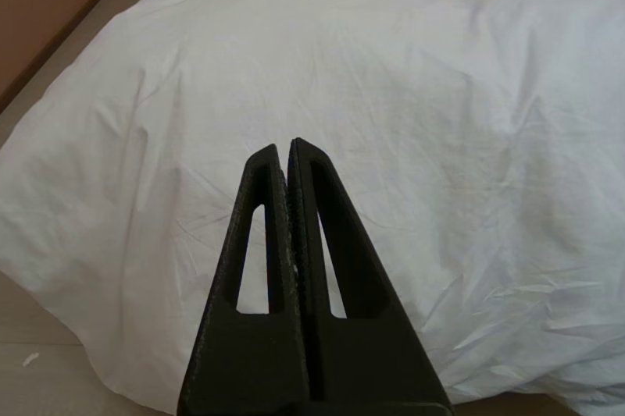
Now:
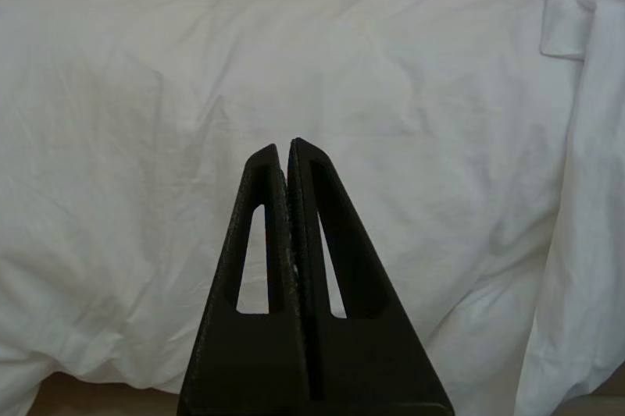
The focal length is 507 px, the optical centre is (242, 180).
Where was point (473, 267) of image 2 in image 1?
out of view
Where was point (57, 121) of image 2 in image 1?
[353, 123]
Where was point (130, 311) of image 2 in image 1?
[425, 320]
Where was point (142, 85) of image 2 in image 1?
[448, 86]
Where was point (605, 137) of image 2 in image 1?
out of view
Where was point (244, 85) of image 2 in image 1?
[558, 86]
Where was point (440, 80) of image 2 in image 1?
out of view
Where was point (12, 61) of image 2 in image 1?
[295, 61]
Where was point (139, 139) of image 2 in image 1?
[445, 142]
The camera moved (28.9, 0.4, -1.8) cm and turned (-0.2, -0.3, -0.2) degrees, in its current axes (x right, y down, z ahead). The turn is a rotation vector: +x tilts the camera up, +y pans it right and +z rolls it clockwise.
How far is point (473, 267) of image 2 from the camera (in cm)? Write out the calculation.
In image 1: out of view, so can't triangulate
Estimated depth ≈ 45.8 cm
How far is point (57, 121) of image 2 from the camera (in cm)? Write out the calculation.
In image 1: (353, 123)
Lens distortion: small
Without the rotation = (353, 123) rotated by (0.2, 0.3, 0.2) degrees = (356, 122)
Shift in x = 356 − 57 = 299 px
Pixels from centre = 356 − 242 = 114 px
Depth = (focal length × move right − pixels from centre × move ahead) / shift = (507 × 28.9 − 114 × (-1.8)) / 299 = (14652.3 − (-205.2)) / 299 = 14857.5 / 299 = 49.7 cm
